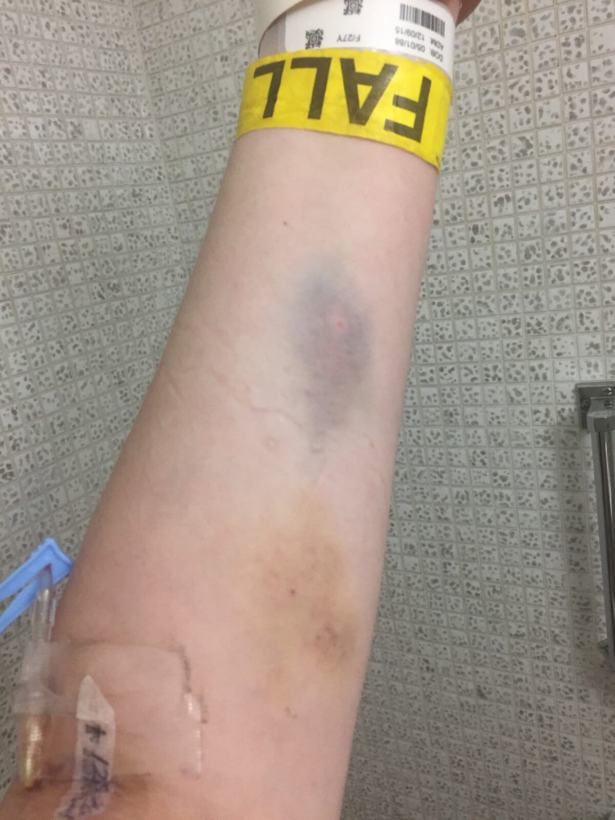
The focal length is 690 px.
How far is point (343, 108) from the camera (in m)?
0.205
